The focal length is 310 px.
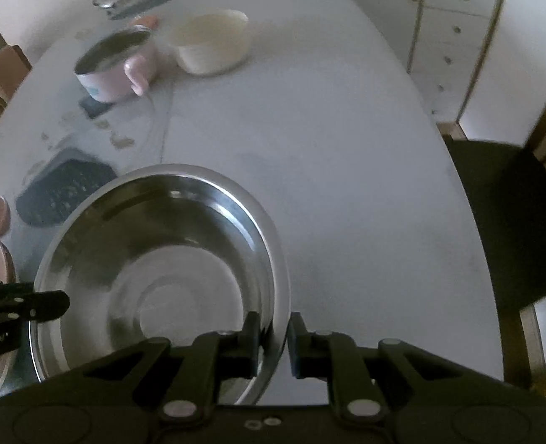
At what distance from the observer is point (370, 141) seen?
30.2 cm

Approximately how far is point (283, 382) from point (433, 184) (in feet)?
0.726

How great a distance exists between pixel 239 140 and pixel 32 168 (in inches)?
12.84

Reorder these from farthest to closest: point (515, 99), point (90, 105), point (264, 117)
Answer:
point (515, 99)
point (90, 105)
point (264, 117)

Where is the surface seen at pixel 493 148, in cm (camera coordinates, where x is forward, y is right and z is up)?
(66.8, 58.7, 20.8)

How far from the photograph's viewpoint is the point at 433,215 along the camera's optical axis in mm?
255

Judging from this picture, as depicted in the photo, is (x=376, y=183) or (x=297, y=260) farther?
(x=376, y=183)

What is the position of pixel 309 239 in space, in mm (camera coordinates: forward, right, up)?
(258, 30, -14)

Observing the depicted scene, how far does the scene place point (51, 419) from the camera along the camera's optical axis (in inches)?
1.57

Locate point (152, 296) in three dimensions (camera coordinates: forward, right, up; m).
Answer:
(0.187, -0.078, -0.047)

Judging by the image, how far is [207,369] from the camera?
7.1 centimetres

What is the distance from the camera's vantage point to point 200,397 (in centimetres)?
5.7

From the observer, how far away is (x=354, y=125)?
313 millimetres

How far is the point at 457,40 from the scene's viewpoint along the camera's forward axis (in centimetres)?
80.0

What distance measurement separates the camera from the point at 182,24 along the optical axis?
1.228ft

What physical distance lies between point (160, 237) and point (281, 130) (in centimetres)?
18.2

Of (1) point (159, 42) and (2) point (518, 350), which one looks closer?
(1) point (159, 42)

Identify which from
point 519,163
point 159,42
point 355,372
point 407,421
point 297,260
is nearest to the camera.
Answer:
point 407,421

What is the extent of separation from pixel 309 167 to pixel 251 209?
14.3 centimetres

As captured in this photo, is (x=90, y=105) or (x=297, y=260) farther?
(x=90, y=105)

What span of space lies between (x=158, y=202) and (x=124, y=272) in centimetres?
5.4

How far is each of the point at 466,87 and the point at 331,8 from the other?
2.812 feet

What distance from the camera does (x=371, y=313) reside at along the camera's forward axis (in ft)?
0.729
